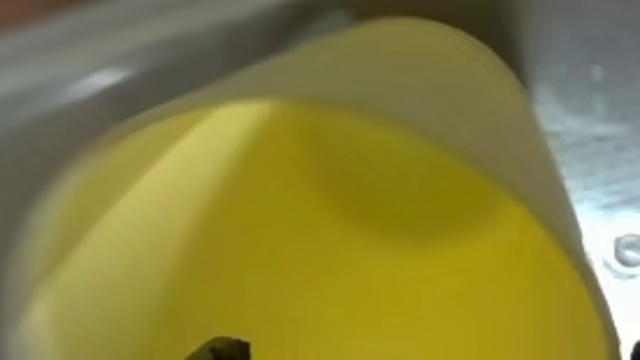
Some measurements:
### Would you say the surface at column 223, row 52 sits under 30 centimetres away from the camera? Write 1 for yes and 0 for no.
1

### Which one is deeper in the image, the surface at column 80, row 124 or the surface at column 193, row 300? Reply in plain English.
Comparing the surface at column 193, row 300 with the surface at column 80, row 124, the object at greater depth is the surface at column 80, row 124.

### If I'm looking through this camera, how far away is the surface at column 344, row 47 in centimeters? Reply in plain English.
The distance between the lens and the surface at column 344, row 47 is 14.6 centimetres.

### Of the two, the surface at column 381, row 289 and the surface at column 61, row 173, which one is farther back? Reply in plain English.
Depth comparison of the surface at column 381, row 289 and the surface at column 61, row 173: the farther is the surface at column 61, row 173.

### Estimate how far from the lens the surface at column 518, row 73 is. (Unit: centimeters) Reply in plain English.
The photo places the surface at column 518, row 73 at a depth of 16.0 centimetres.

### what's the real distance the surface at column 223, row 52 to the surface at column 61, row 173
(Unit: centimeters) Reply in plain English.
The direct distance between the surface at column 223, row 52 and the surface at column 61, row 173 works out to 5.6 centimetres.

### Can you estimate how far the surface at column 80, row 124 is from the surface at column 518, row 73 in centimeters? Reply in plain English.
A string stretched from the surface at column 518, row 73 to the surface at column 80, row 124 would measure 10.6 centimetres.

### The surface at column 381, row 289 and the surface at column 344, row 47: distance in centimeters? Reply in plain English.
The real-world distance between the surface at column 381, row 289 and the surface at column 344, row 47 is approximately 5.1 centimetres.

